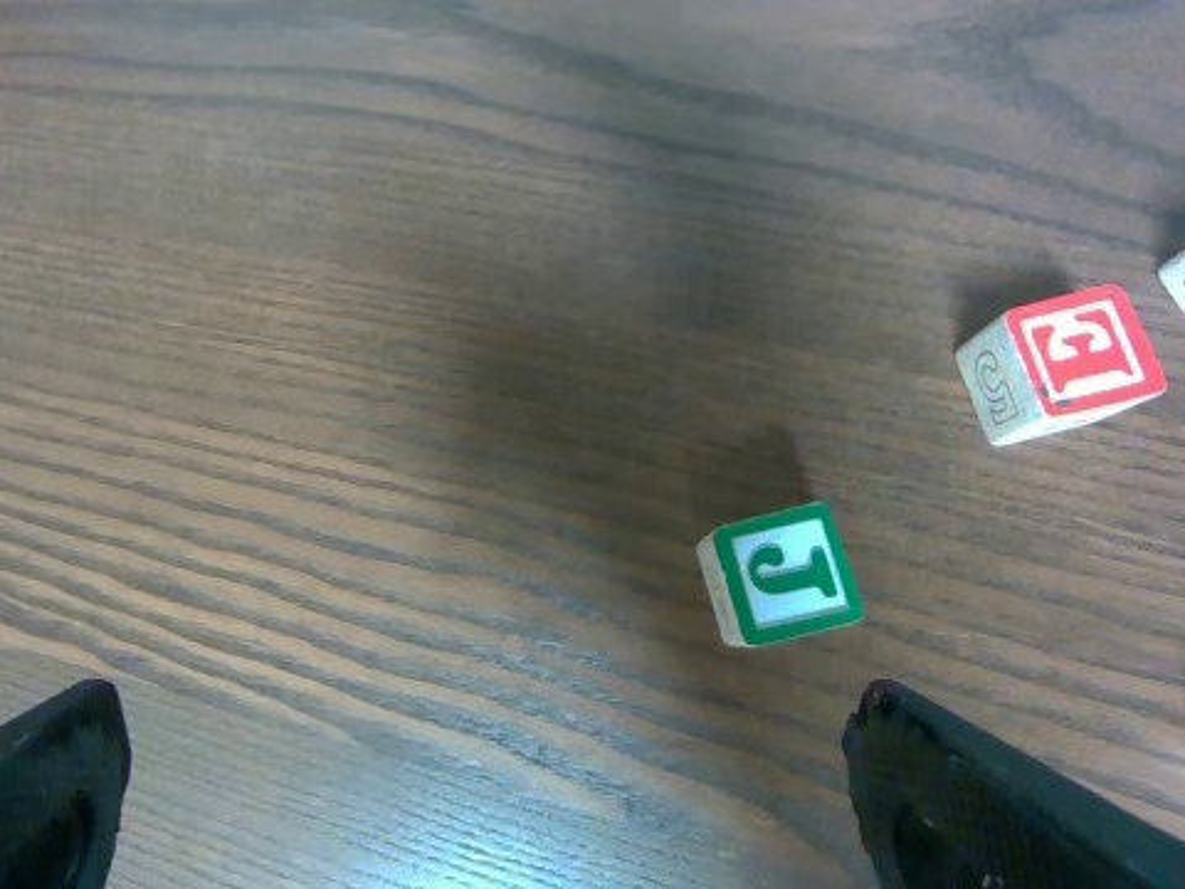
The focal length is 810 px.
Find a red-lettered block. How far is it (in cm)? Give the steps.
Location: (1057, 366)
Edge pixels: (1034, 304), (1082, 423)
Span in the image = sqrt((1082 - 1034)**2 + (423 - 304)**2) = 128 px
Physical span ~ 3.2 cm
Distance = focal length * physical span / span in the image = 810 * 3.2 / 128 = 20.2 cm
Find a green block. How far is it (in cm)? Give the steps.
Location: (773, 556)
Edge pixels: (762, 517), (797, 639)
Span in the image = sqrt((797 - 762)**2 + (639 - 517)**2) = 127 px
Physical span ~ 3.0 cm
Distance = focal length * physical span / span in the image = 810 * 3.0 / 127 = 19.1 cm
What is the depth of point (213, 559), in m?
0.246
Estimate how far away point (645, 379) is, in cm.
24.1
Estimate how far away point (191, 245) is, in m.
0.272
